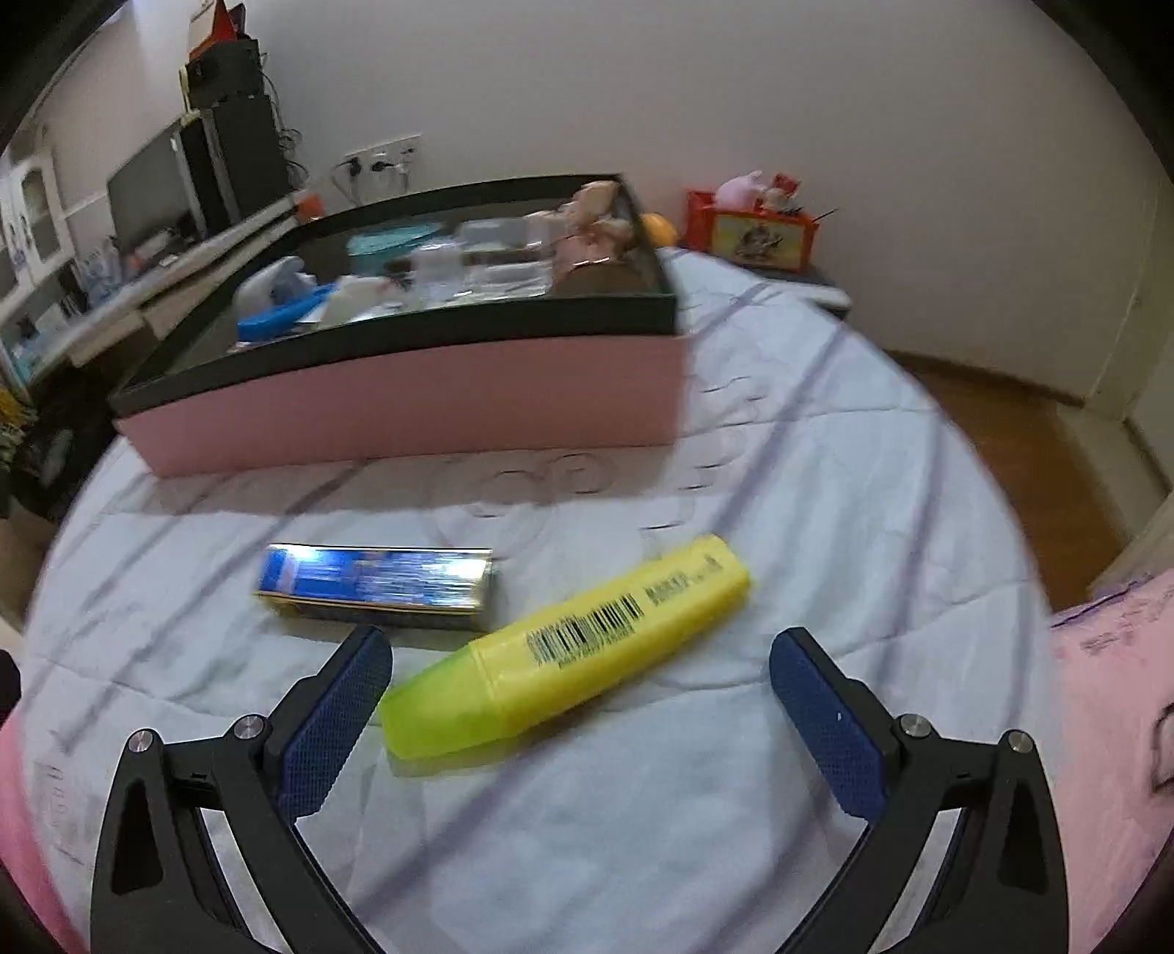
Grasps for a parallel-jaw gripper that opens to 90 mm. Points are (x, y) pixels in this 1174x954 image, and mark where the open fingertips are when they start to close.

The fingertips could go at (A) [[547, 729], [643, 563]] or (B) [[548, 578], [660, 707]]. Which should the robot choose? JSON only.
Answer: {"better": "B", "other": "too_narrow"}

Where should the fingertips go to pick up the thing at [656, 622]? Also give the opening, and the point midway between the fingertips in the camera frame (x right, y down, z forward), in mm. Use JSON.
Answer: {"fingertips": [[549, 567], [658, 724]], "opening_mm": 53, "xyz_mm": [6, 35, 113]}

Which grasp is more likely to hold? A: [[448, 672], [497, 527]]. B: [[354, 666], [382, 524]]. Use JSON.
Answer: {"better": "B", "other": "blocked"}

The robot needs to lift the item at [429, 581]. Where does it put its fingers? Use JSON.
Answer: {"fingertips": [[354, 652], [383, 533]]}

